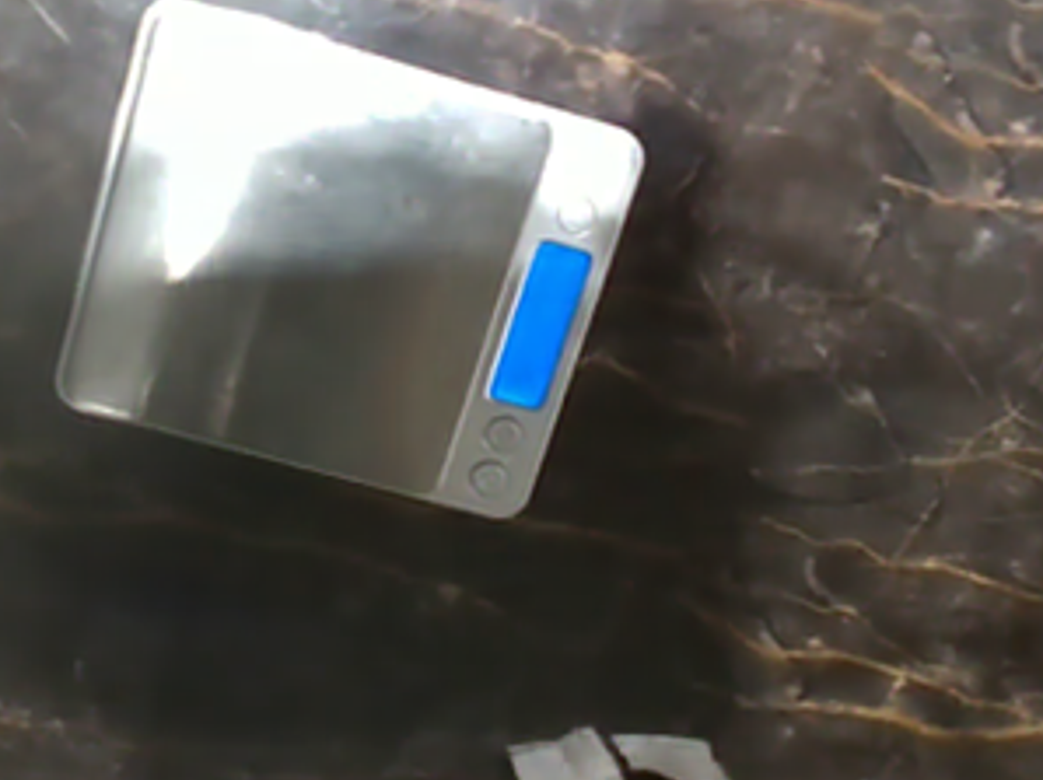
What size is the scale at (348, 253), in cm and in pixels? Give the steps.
True size ≈ 12.9 cm
Edges: (98, 194), (589, 323)
Apparent size = √((589 − 98)² + (323 − 194)²) = 508 px
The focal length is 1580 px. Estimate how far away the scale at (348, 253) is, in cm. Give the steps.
Distance = focal length × true size ÷ apparent size = 1580 × 12.9 ÷ 508 = 40.1 cm
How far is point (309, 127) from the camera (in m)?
0.391
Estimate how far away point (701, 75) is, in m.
0.395
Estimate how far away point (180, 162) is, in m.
0.392
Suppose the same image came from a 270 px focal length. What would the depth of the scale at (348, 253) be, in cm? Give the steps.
Distance = focal length × true size ÷ apparent size = 270 × 12.9 ÷ 508 = 6.9 cm
